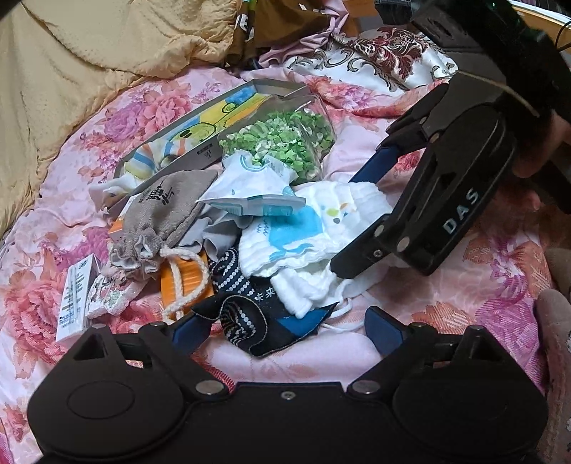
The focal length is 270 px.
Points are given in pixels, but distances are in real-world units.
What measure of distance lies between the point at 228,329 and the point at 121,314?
0.469ft

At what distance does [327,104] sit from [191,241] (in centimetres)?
32.6

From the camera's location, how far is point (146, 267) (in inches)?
6.91

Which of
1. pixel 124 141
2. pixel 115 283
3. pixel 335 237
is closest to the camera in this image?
pixel 335 237

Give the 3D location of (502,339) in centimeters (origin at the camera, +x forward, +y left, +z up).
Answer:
(12.3, -13.6, -5.9)

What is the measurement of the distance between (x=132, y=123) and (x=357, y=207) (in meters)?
0.621

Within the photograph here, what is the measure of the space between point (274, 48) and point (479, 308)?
25.27 inches

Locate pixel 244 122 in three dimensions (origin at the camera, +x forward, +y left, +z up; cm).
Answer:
(31.4, 5.7, 15.9)

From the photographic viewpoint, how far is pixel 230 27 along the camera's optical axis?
22.01 inches

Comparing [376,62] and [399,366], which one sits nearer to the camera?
[399,366]

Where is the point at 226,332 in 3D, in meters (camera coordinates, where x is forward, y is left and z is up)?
(0.148, 0.037, -0.050)

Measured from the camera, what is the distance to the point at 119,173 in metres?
0.444

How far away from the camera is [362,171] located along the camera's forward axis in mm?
219

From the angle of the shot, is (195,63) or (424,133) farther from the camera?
(195,63)

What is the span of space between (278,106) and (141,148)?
22.4 cm

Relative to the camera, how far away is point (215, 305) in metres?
0.138

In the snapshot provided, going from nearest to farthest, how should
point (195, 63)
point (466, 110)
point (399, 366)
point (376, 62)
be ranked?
1. point (399, 366)
2. point (466, 110)
3. point (376, 62)
4. point (195, 63)

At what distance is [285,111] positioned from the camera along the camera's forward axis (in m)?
0.310

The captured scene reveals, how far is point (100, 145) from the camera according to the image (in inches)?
19.81

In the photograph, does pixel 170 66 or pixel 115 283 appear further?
pixel 170 66

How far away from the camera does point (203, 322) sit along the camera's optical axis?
128 millimetres

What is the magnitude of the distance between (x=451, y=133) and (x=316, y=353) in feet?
0.444

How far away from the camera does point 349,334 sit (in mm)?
136
